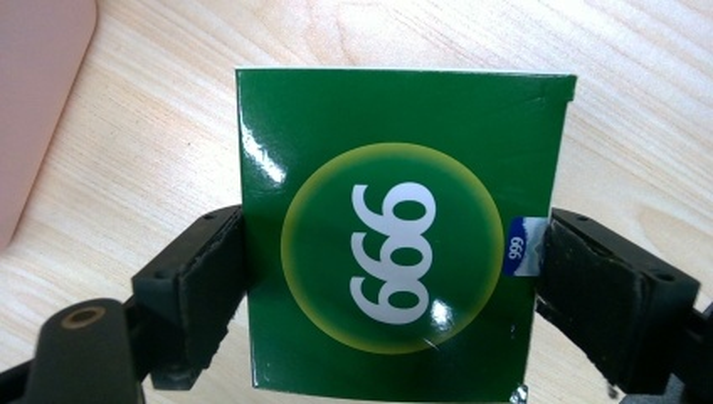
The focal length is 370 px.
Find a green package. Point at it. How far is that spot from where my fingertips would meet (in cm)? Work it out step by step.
Where the fingertips would meet: pixel (384, 223), depth ≈ 11.2 cm
Green package: pixel (399, 160), depth ≈ 8.2 cm
Ahead = object depth - fingertip depth = 8.2 - 11.2 = -3.0 cm
Right of the fingertips ≈ 0.1 cm
Down from the fingertips ≈ -1.6 cm
Total distance = sqrt(ahead^2 + right^2 + down^2) = sqrt((-3.0)^2 + 0.1^2 + (-1.6)^2) = 3.4 cm
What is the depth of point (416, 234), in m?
0.085
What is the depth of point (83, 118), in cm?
16.0
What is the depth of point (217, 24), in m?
0.149
